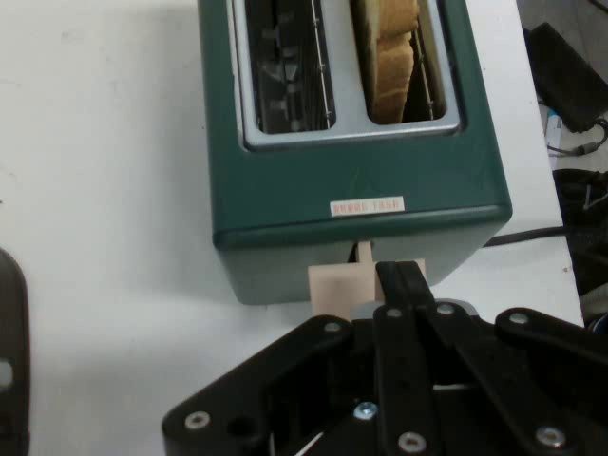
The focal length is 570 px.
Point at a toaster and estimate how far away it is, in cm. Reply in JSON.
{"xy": [311, 180], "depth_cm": 23.4}
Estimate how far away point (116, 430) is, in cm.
35.6
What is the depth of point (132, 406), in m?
0.360
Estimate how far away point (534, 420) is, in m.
0.096
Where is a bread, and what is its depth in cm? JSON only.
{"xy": [385, 23], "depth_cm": 21.7}
